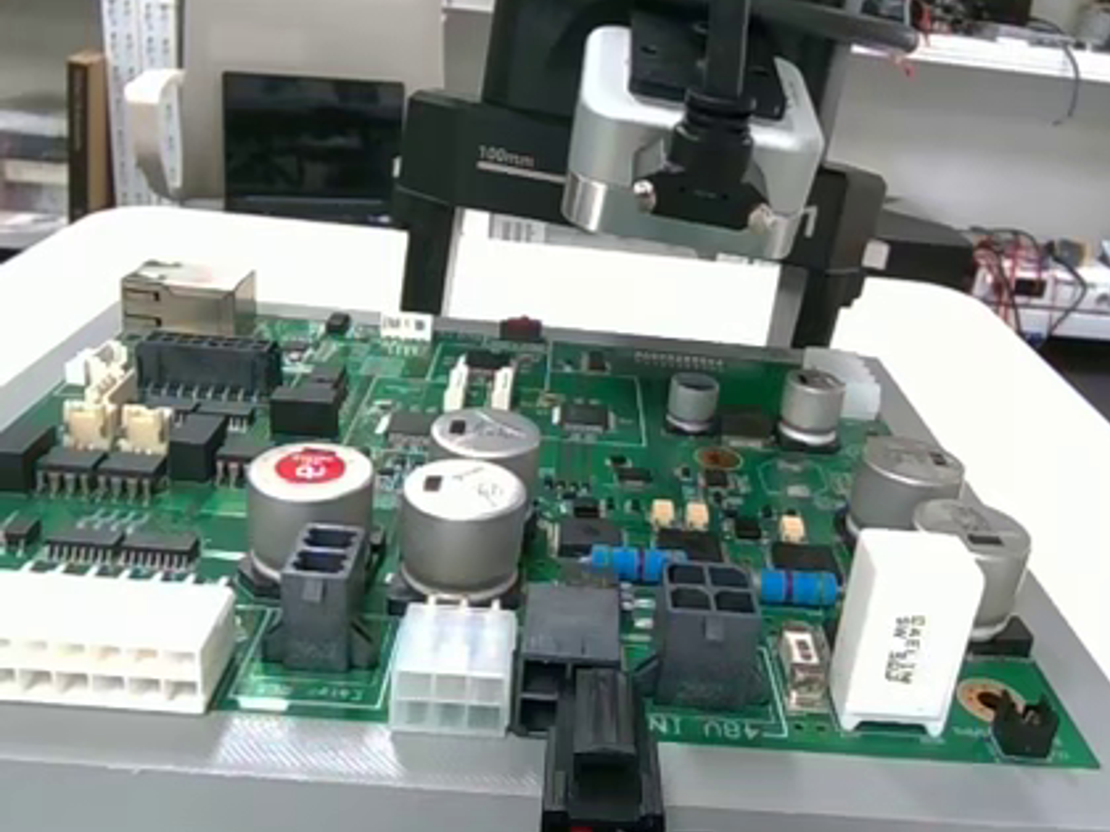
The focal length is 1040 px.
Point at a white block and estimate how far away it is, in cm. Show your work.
Position in the image: (905, 629)
Opposite edges: (886, 722), (926, 534)
Size in pixels = sqrt((926 - 886)^2 + (722 - 534)^2) = 192 px
Physical size ≈ 2.6 cm
Depth = focal length * physical size / size in pixels = 1040 * 2.6 / 192 = 14.1 cm
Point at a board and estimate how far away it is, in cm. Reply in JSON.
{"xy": [632, 394], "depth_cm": 23.8}
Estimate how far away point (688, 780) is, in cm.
12.7
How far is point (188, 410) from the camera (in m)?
0.208
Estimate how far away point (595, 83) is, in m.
0.171
